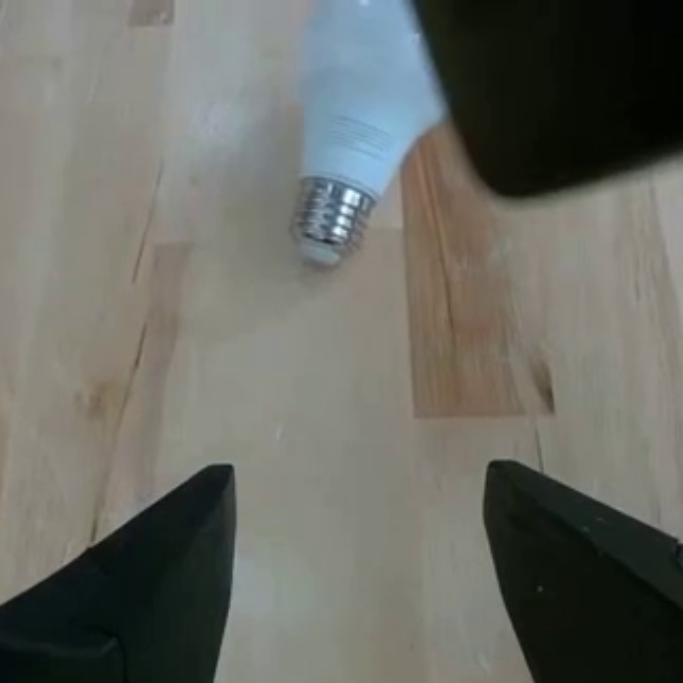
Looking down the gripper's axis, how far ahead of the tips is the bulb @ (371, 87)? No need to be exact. ~0.14m
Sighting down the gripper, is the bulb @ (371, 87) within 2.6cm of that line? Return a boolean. false
